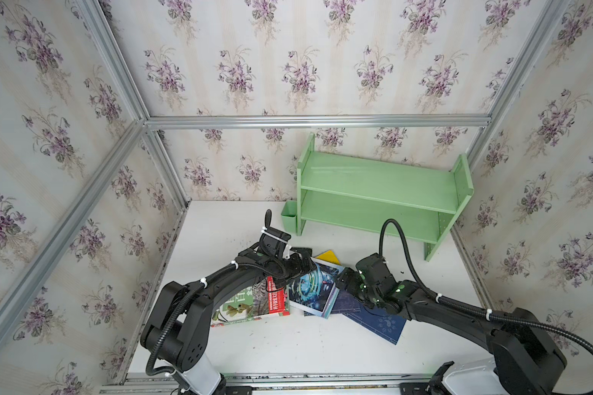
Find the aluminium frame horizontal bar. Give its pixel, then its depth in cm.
(262, 121), 101.8 cm
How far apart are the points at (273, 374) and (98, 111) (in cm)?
89.1
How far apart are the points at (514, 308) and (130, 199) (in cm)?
131.7
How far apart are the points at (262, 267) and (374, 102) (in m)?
0.71
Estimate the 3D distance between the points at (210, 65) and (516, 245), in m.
1.15
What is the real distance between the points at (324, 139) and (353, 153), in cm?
13.4
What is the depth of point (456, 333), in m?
0.53
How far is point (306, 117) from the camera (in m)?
1.01
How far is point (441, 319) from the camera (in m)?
0.54
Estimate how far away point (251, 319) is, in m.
0.85
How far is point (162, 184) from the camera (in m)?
1.11
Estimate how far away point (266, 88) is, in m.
0.96
